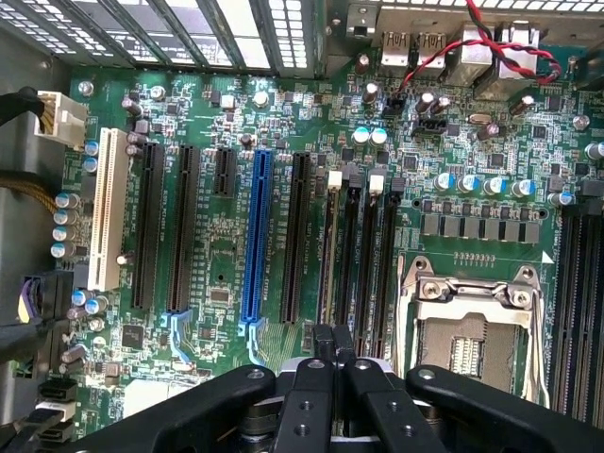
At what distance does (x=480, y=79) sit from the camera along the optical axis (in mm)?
186

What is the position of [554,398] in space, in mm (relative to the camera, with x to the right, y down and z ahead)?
(132, 88, 192)

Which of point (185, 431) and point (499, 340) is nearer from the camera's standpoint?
point (185, 431)

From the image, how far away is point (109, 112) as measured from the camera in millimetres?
207

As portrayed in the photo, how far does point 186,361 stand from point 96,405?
0.218ft

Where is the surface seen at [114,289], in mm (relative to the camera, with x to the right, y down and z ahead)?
(-104, 33, 207)

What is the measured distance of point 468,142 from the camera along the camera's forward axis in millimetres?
197

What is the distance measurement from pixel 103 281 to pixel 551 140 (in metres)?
0.247

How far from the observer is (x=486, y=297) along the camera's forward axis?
0.626ft

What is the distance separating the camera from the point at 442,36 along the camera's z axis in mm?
181

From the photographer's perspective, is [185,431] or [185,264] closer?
[185,431]

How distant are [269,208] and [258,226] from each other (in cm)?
1.2

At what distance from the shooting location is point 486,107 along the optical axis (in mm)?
197

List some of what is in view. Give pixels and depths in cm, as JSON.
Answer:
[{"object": "open processor socket", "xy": [472, 330], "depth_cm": 19.4}]

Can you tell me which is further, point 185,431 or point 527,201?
point 527,201

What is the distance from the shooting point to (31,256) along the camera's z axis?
196 mm

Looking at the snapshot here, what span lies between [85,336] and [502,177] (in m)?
0.245

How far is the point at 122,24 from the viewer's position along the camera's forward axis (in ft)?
0.530
